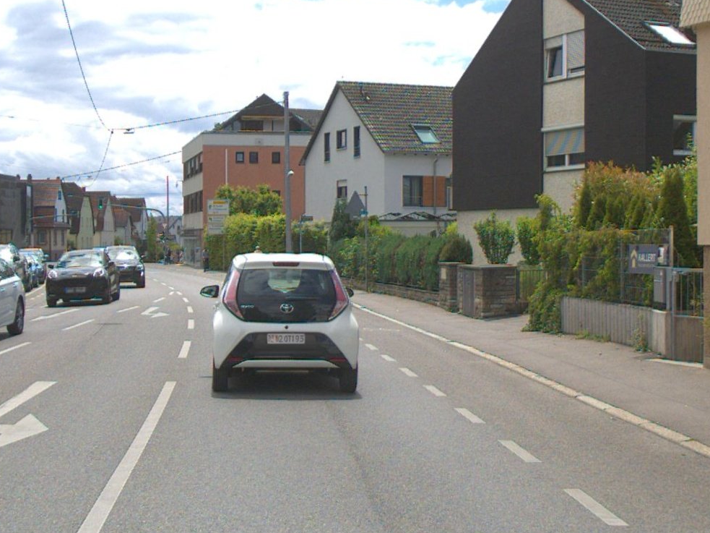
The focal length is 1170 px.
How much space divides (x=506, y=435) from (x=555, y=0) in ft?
98.8

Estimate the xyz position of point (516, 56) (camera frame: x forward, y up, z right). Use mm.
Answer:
(39730, 6770, 5492)

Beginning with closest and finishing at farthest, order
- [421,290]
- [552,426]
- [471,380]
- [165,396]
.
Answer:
[552,426] → [165,396] → [471,380] → [421,290]

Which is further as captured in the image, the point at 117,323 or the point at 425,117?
the point at 425,117

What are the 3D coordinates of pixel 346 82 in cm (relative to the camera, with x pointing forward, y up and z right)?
(6952, 1043, -51)

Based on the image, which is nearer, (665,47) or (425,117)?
(665,47)

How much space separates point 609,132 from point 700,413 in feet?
83.6

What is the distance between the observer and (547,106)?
126 feet

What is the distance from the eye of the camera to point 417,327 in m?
24.0

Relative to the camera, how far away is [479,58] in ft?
137

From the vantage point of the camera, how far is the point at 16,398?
11.9 meters

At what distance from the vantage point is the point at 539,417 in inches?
440

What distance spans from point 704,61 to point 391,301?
64.5 feet

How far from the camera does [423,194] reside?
6569 centimetres

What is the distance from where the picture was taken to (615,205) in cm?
1921

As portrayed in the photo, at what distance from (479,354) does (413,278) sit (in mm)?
17050

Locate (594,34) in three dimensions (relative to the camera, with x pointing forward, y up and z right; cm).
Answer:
(3605, 680, 735)

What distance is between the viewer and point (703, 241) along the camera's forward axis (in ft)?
47.0

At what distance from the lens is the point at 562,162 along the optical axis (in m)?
37.8

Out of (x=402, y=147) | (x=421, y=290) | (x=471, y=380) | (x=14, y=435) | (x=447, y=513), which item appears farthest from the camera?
(x=402, y=147)

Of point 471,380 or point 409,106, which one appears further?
point 409,106

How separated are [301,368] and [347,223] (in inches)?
1483

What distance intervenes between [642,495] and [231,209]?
71.4 metres
